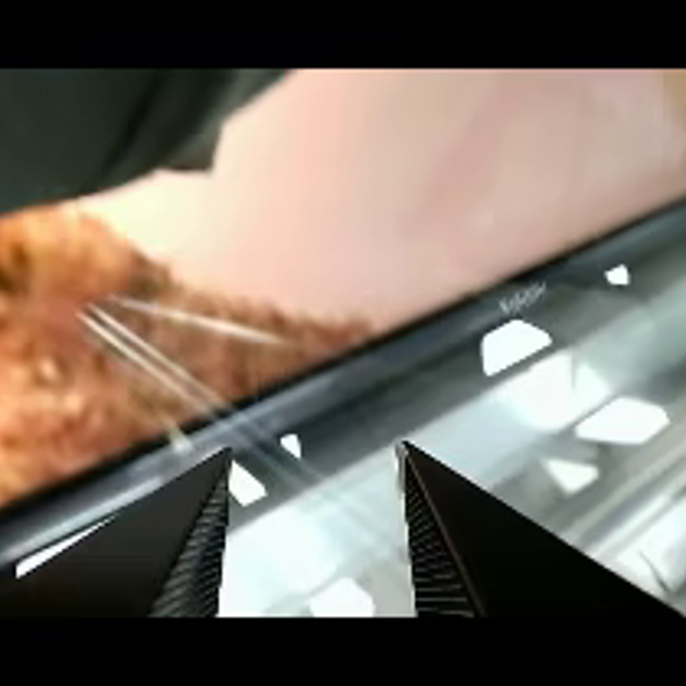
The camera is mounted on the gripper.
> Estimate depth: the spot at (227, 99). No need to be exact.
21 centimetres
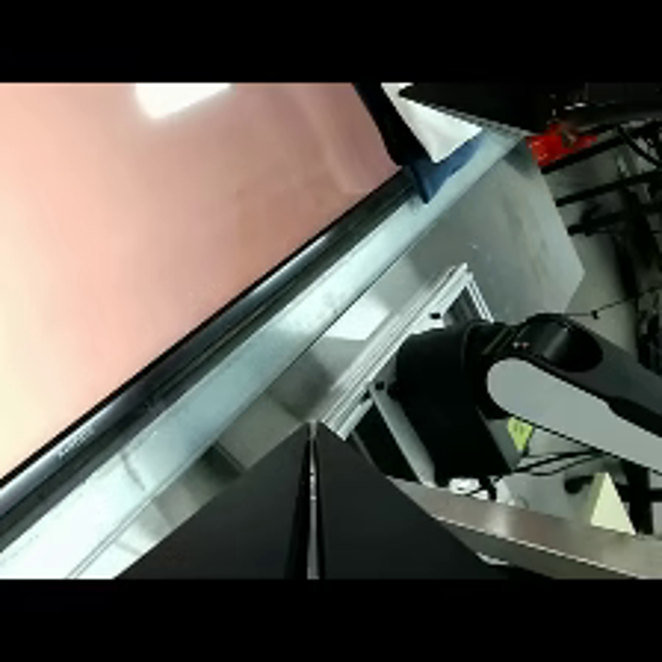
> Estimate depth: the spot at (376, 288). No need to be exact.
68 centimetres
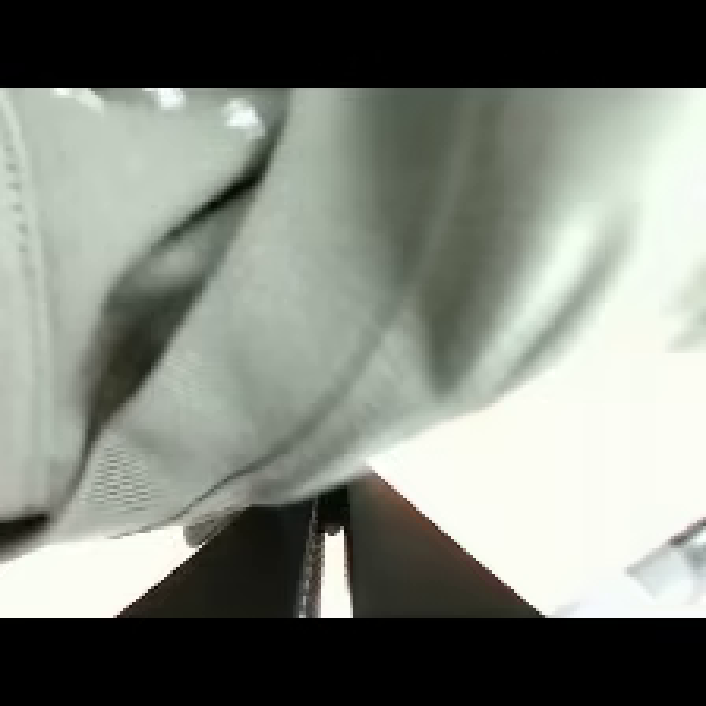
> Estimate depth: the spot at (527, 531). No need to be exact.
32 centimetres
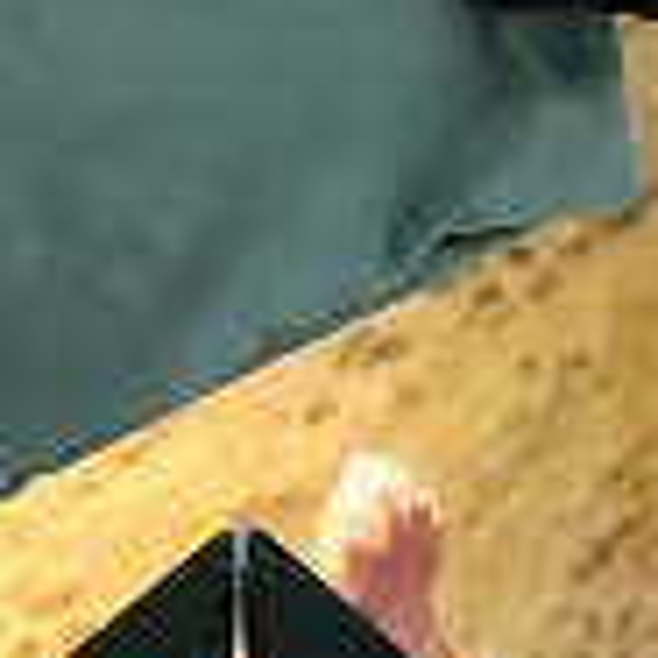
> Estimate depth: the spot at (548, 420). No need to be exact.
55 centimetres
